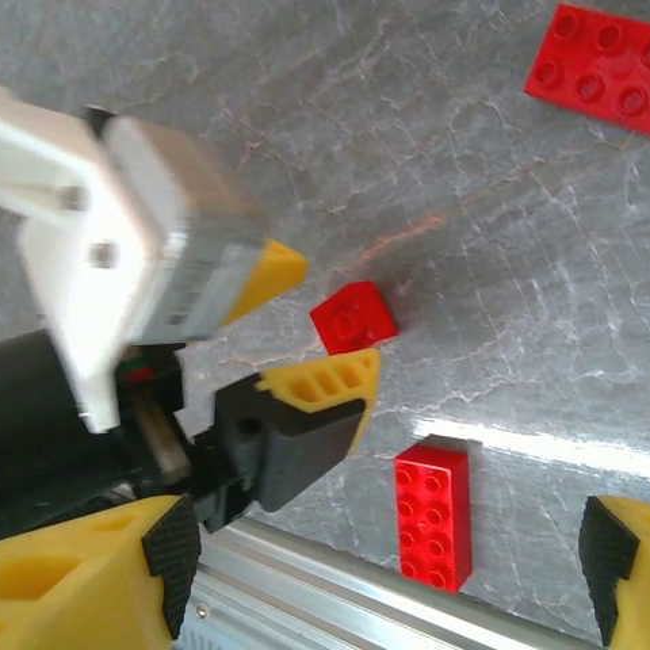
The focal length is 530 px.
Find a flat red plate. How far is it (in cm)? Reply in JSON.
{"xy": [635, 72], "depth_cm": 17.8}
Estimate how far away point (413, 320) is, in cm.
26.4
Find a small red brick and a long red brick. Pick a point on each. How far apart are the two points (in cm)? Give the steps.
Small red brick: at (354, 318), depth: about 25.8 cm
Long red brick: at (434, 516), depth: about 25.1 cm
Gap in the image plane: about 10.1 cm
Depth gap = 25.8 - 25.1 = 0.7 cm
Distance = sqrt(gap in the image plane^2 + depth gap^2) = sqrt(10.1^2 + 0.7^2) = 10.1 cm
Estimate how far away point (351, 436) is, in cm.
18.9
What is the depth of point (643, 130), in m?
0.180
